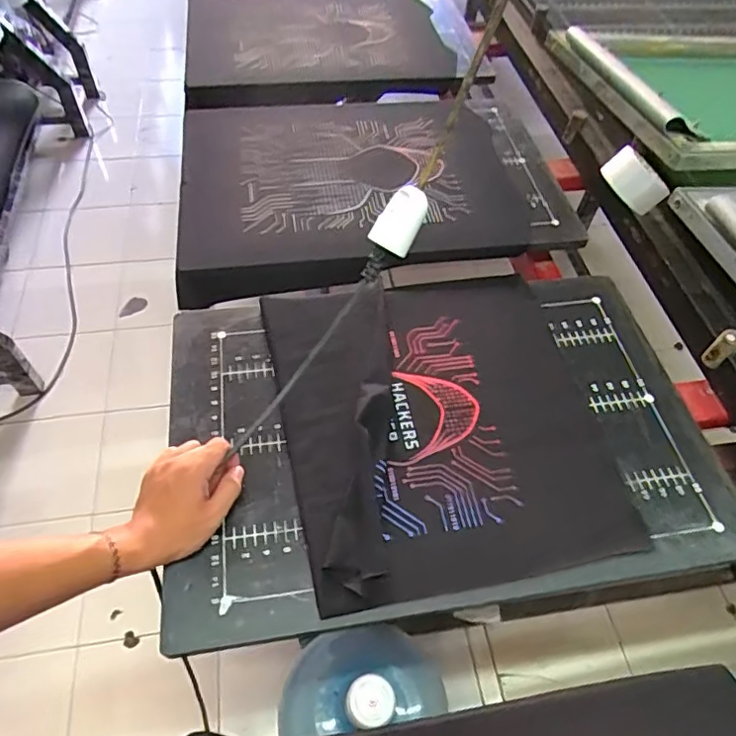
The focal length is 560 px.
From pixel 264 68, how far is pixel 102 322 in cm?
121.9

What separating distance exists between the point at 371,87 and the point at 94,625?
1.366 meters

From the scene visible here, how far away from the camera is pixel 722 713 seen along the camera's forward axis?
48.4 centimetres

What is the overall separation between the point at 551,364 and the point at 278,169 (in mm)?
544

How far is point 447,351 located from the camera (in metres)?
0.703

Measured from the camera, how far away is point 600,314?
0.751m

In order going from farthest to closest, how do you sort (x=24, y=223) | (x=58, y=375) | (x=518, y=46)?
(x=24, y=223) > (x=58, y=375) > (x=518, y=46)

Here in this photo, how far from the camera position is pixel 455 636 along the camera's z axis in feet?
4.294

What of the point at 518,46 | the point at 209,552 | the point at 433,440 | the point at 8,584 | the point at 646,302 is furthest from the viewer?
the point at 646,302

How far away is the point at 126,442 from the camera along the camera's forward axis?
5.566 feet

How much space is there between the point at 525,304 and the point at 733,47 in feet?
2.789

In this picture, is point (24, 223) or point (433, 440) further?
point (24, 223)

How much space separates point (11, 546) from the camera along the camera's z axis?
1.427 ft

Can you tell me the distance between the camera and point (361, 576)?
521mm

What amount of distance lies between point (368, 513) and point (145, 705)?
1055 mm

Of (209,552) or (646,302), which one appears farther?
(646,302)

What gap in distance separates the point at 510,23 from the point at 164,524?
3.868 ft

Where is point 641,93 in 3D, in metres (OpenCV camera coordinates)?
(0.439, -0.441, 0.895)

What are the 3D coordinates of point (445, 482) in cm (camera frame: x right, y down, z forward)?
(8.3, 12.2, 59.5)

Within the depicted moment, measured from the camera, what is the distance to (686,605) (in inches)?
58.57

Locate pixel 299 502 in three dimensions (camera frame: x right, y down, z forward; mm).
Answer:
(-71, 138, 575)

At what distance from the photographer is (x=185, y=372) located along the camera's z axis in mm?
673

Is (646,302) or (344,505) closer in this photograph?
(344,505)
